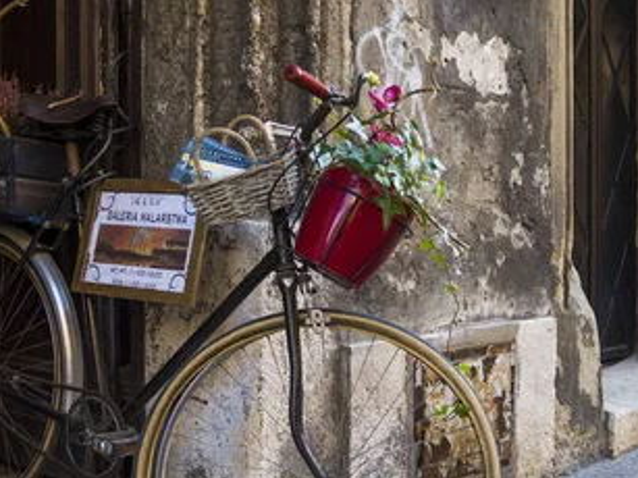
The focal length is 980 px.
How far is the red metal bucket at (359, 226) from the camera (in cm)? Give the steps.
Edges: (375, 183), (316, 271)
Real size ~ 24.1 cm
Size in the image = sqrt((375 - 316)**2 + (271 - 183)**2) = 106 px
Distance from the camera = focal length * real size / size in the image = 980 * 24.1 / 106 = 222.8 cm
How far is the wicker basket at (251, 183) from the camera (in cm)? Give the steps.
Edges: (186, 186), (298, 185)
Real size ~ 26.3 cm
Size in the image = sqrt((298 - 186)**2 + (186 - 185)**2) = 112 px
Distance from the camera = focal length * real size / size in the image = 980 * 26.3 / 112 = 230.1 cm
